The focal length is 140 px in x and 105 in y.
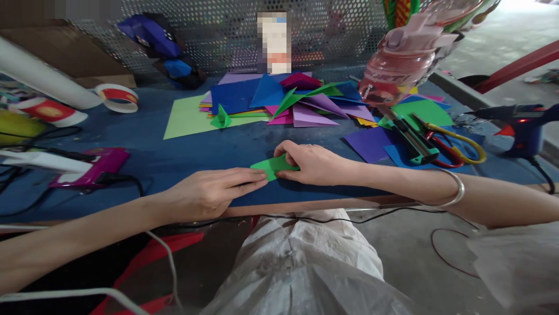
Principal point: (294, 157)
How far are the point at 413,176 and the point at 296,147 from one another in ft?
0.485

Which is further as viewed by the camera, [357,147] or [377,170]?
[357,147]

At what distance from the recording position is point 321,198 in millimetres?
217

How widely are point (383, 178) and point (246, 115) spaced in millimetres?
331

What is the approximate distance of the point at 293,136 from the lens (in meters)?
0.295

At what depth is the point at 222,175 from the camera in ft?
0.611

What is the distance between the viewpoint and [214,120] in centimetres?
32.7

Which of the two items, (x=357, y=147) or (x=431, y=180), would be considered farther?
(x=357, y=147)

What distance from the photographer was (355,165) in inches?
6.63

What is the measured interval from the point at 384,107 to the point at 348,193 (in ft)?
0.859

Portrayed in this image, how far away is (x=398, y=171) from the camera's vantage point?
156 mm

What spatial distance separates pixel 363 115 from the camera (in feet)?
1.001

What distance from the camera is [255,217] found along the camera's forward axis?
56.7 centimetres

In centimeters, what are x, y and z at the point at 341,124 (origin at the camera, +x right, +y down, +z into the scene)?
(10.5, -9.8, 30.7)

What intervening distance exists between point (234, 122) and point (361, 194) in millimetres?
333

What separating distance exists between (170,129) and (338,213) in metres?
0.549

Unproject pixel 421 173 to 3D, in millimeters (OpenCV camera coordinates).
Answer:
(146, 24, 157)

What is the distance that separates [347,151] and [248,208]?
217 millimetres

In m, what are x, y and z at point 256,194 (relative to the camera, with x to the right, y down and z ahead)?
(-0.061, 0.079, 0.217)

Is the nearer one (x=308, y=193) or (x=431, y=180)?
(x=431, y=180)

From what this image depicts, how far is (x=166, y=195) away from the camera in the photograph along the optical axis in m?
0.173
